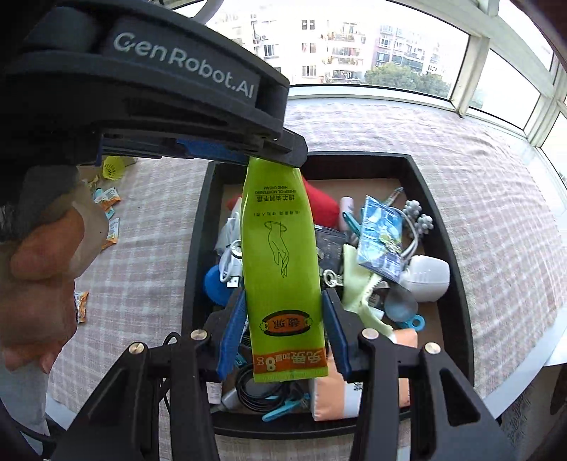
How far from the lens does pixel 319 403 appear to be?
0.152m

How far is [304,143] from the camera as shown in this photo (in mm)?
114

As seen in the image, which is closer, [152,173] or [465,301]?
[465,301]

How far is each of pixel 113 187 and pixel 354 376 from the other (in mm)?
523

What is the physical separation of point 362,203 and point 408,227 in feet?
0.254

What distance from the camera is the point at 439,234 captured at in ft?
0.741

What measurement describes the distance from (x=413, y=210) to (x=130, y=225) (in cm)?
44.3

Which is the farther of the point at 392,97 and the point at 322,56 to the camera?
the point at 392,97

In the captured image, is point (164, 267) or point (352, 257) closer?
point (352, 257)

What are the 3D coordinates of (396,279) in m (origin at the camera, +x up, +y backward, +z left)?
(-0.044, -0.202, -0.116)

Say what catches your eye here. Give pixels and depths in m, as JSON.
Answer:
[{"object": "blue packet", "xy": [379, 234], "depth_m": 0.231}, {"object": "yellow shuttlecock", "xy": [113, 167], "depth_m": 0.371}, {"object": "tube", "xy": [280, 248], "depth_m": 0.116}, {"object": "black tray", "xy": [354, 160], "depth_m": 0.298}]

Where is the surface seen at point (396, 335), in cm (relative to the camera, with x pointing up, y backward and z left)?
(-9.7, -17.8, -11.0)

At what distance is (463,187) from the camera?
1.038 ft

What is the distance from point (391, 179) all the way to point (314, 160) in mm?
136

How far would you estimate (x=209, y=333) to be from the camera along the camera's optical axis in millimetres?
77

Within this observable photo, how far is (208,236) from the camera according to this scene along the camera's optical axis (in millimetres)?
259

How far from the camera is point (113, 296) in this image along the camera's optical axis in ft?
0.835

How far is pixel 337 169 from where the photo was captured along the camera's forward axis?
0.312 m
